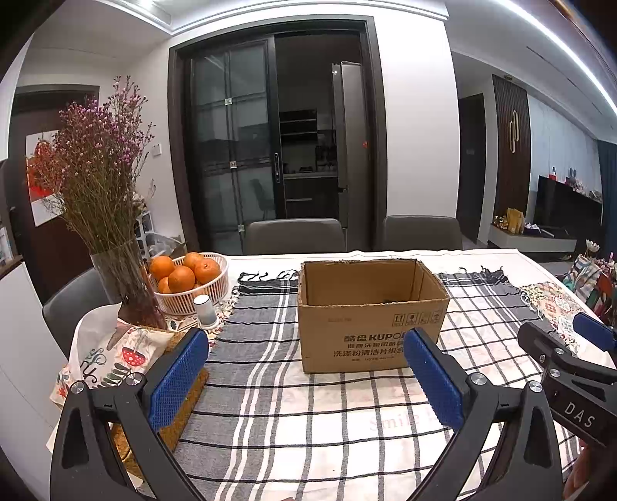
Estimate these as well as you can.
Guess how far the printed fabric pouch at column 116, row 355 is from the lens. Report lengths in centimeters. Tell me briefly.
22.8 cm from the camera.
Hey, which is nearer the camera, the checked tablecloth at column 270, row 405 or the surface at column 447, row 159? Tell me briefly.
Closer: the checked tablecloth at column 270, row 405
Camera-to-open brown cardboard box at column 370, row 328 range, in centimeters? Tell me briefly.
Roughly 32.8 cm.
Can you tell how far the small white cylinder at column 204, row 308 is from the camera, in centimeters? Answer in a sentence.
It's roughly 48.6 cm from the lens.
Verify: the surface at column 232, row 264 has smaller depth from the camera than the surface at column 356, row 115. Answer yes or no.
Yes
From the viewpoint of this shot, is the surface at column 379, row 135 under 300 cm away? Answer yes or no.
Yes
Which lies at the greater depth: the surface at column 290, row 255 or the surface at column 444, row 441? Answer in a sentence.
The surface at column 290, row 255 is the farther one.
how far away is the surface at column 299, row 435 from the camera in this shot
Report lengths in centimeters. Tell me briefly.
Maybe 27.6 cm.
